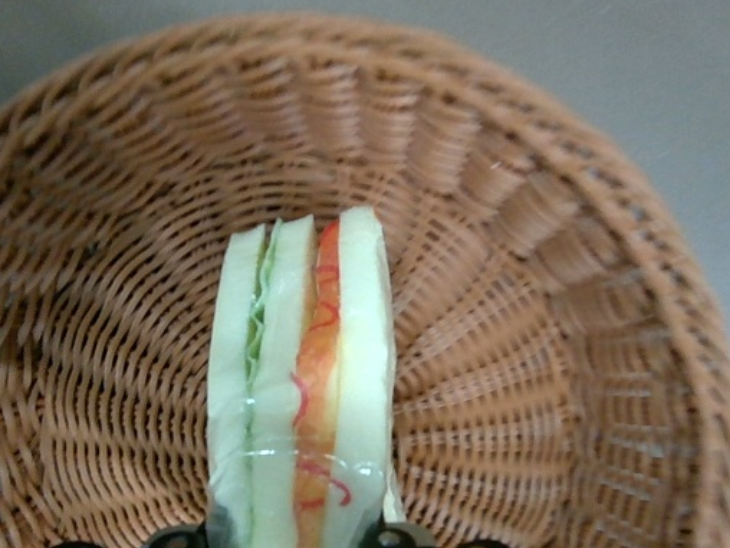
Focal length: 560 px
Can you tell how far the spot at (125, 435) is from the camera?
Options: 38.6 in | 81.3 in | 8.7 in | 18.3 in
8.7 in
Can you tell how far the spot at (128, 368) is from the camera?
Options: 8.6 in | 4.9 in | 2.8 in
8.6 in
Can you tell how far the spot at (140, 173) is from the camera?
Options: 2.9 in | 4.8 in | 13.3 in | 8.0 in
8.0 in
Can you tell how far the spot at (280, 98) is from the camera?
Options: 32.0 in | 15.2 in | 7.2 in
7.2 in
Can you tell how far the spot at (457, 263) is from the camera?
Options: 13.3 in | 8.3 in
8.3 in
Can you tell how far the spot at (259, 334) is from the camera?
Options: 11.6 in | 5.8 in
5.8 in
